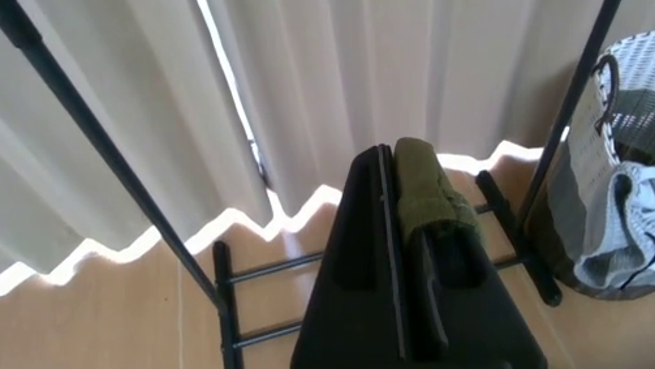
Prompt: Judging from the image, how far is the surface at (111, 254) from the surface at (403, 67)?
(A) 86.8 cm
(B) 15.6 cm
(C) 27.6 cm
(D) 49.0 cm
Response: A

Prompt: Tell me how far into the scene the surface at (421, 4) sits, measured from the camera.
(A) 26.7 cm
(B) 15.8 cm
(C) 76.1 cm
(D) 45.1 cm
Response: C

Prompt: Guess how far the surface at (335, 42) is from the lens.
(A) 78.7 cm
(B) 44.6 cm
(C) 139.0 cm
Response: A

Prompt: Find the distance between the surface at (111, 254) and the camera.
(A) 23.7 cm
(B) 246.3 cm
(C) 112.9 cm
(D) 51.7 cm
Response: C

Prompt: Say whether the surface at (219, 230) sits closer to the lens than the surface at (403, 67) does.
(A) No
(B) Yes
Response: A

